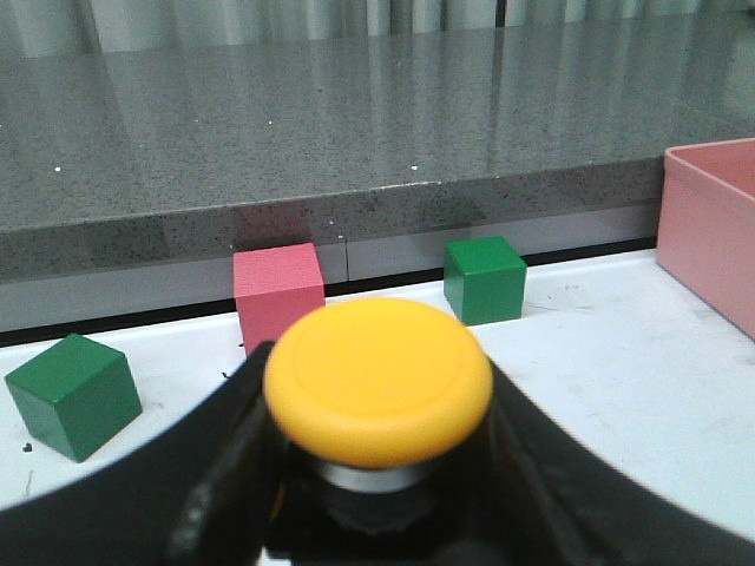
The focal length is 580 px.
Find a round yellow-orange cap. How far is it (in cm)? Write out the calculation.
Pixel: (379, 382)
Edge pixels: (264, 383), (491, 383)
Span in the image = 491 - 264 = 227 px
Real span ≈ 3.7 cm
Depth = focal length · real span / span in the image = 580 · 3.7 / 227 = 9.5 cm
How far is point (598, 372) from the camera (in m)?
0.395
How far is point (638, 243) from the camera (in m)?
0.531
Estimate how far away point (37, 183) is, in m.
0.467
